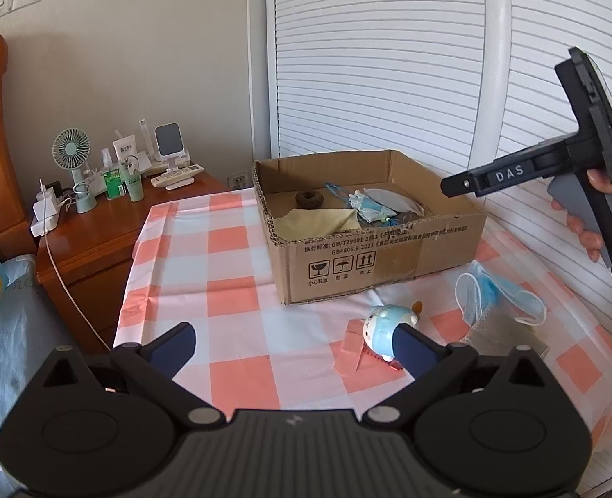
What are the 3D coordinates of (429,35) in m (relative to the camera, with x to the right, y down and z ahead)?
(0.257, -0.434, 0.474)

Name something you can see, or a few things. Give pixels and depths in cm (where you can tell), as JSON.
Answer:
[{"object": "cardboard box", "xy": [379, 257], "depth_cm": 30.0}, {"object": "grey cloth", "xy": [498, 335], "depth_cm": 24.0}, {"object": "blue plush toy", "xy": [385, 332]}, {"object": "blue face masks", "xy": [498, 296], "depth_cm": 27.1}, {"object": "checked tablecloth", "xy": [232, 273], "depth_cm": 35.1}]

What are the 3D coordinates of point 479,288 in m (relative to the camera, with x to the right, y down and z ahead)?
(0.185, 0.041, 0.285)

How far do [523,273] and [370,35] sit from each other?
1.983 ft

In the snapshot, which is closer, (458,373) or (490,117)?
(458,373)

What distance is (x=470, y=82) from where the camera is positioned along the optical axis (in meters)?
0.461

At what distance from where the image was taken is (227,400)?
0.727ft

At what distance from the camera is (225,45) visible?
815 mm

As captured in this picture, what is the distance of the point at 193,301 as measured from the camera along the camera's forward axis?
1.018ft

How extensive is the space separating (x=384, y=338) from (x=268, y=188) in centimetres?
32.6

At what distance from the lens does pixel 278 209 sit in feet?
1.484

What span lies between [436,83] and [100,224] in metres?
0.769

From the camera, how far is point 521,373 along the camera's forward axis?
6.9 centimetres

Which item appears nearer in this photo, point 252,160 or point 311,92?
point 311,92

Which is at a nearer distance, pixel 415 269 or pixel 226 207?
pixel 415 269

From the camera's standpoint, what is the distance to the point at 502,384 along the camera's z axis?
0.063 meters

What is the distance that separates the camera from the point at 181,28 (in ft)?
2.287

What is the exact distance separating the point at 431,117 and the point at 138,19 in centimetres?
84.4
